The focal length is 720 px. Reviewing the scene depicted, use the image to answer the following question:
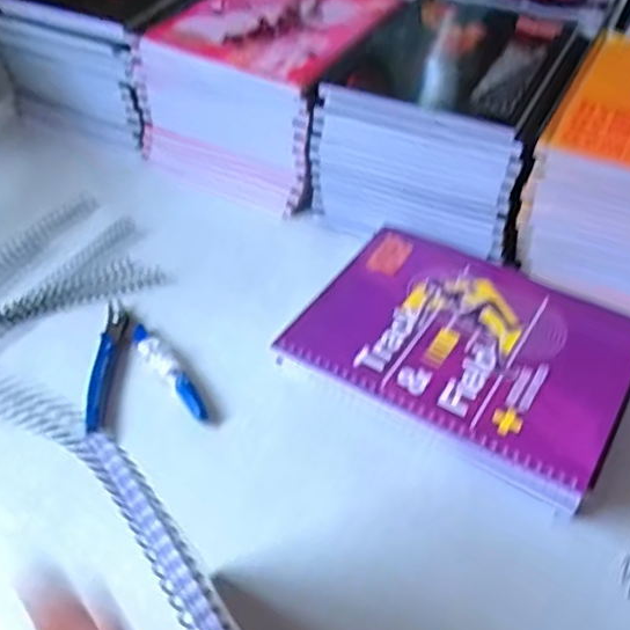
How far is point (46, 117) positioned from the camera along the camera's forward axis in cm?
69.1

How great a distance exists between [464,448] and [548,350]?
89 millimetres

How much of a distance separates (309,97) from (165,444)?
10.58 inches

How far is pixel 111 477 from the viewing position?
253mm

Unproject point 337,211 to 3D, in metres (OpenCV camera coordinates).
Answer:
(0.018, -0.083, 0.572)

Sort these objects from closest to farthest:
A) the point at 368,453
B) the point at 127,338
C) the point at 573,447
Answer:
the point at 573,447 → the point at 368,453 → the point at 127,338

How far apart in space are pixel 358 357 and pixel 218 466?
0.344 feet

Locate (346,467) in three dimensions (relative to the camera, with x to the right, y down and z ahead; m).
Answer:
(0.019, 0.090, 0.424)

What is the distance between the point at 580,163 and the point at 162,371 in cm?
30.4

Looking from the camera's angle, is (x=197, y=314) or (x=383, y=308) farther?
(x=197, y=314)

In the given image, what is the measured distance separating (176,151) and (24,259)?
160 millimetres

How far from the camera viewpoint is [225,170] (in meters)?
0.61

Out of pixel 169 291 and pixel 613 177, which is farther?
pixel 169 291

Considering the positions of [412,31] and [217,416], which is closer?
[217,416]

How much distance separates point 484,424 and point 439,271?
0.13m

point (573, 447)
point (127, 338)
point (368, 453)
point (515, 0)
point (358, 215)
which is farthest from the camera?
point (515, 0)

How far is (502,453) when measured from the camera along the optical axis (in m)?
0.39

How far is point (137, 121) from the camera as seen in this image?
0.64 meters

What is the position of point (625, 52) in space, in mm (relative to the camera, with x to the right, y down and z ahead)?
(250, -211, 564)

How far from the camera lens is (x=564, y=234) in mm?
495

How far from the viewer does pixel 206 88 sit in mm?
573

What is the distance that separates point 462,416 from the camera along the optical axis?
0.41m

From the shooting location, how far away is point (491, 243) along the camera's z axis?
51.9 centimetres
